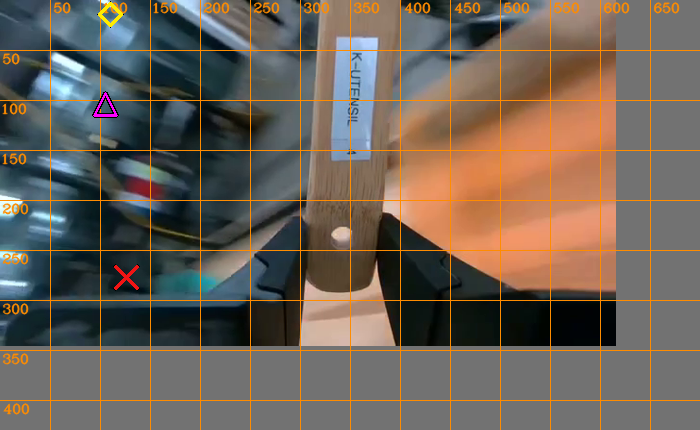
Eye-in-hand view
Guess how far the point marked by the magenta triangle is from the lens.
About 3.27 m
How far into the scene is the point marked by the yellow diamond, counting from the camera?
About 3.35 m
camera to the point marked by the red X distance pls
About 3.14 m
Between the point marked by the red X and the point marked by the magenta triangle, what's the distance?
About 1.81 m
